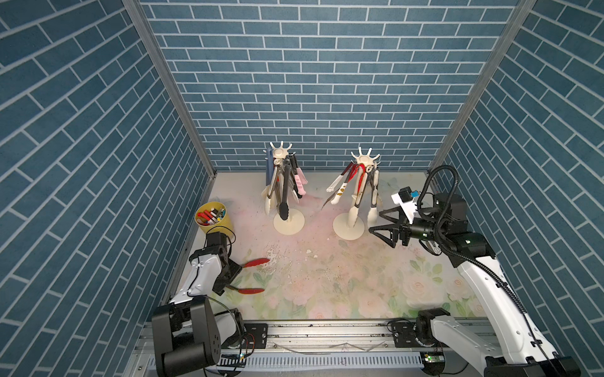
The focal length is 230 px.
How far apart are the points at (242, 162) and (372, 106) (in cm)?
71.4
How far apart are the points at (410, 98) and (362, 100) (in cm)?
19.9
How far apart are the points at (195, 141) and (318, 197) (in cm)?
63.6
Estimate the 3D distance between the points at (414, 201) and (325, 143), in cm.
63.3
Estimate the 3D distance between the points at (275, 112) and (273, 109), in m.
0.01
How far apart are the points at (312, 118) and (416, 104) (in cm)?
44.3
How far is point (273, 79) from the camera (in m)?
0.90
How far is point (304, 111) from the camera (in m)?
1.00
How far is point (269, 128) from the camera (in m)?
1.07
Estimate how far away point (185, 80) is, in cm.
89.2
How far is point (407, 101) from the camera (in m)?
0.97
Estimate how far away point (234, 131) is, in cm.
105.9
